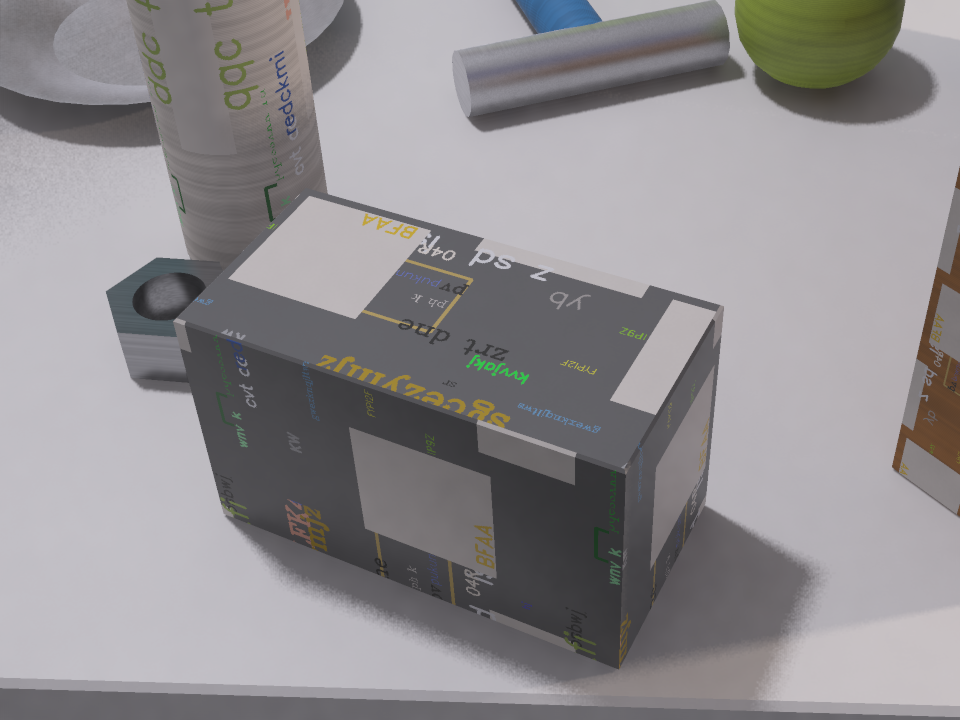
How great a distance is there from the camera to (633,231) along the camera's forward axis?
1.655 feet

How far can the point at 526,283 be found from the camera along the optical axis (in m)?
0.365

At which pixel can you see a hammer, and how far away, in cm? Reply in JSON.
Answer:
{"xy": [587, 53], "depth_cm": 55.4}

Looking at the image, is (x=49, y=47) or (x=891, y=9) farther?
(x=49, y=47)

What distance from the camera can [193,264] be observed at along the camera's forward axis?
0.470 meters

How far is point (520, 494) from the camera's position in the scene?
339 millimetres

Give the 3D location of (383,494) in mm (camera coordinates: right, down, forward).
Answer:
(-25, 35, 367)

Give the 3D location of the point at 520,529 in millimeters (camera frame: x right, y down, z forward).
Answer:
(10, 42, 348)

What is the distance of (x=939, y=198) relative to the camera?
51.0cm

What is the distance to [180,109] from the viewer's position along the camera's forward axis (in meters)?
0.442

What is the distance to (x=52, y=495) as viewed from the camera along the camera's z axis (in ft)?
1.389

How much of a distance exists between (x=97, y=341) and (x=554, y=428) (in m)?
0.210

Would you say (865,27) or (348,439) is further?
(865,27)

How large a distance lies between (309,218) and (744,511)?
0.495 feet

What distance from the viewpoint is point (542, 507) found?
13.30 inches

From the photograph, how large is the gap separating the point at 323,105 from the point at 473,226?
0.106 m

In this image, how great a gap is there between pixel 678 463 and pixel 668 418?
0.028 m

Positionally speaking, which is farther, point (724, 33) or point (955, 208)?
point (724, 33)
